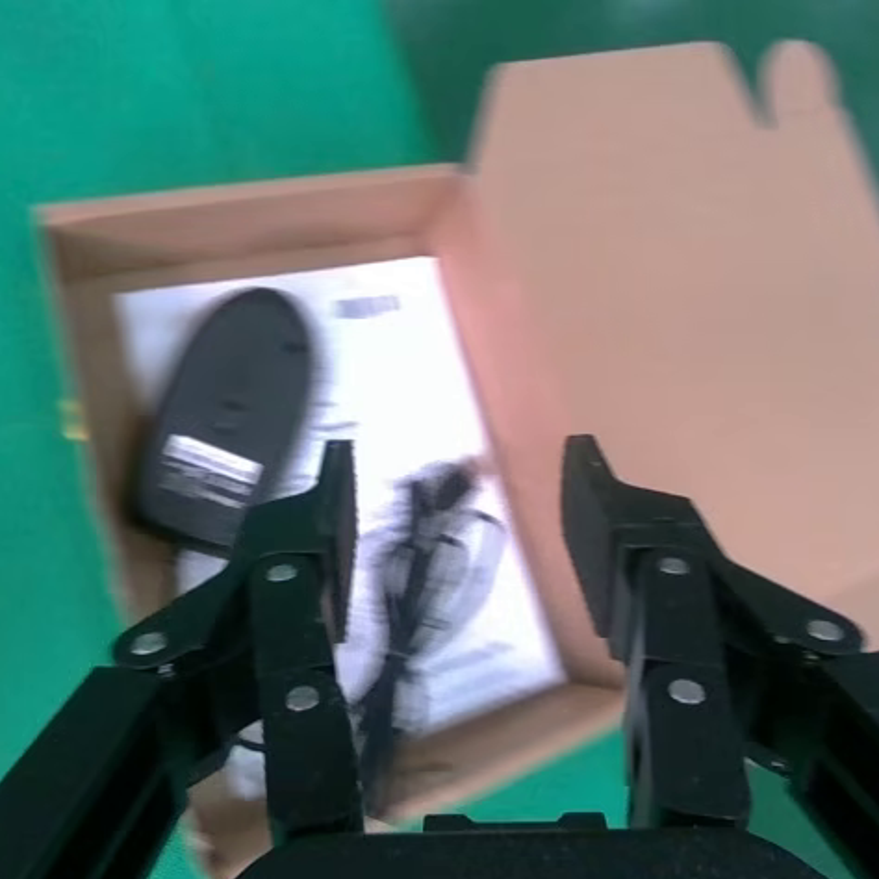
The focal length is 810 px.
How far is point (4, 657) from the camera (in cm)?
28.2
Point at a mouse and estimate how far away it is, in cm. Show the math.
Location: (223, 418)
Edges: (174, 541), (290, 301)
Span in the image = √((290 - 174)² + (541 - 301)²) = 267 px
Physical span ≈ 10.6 cm
Depth = focal length × physical span / span in the image = 810 × 10.6 / 267 = 32.2 cm
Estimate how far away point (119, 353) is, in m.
0.320
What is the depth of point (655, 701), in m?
0.095
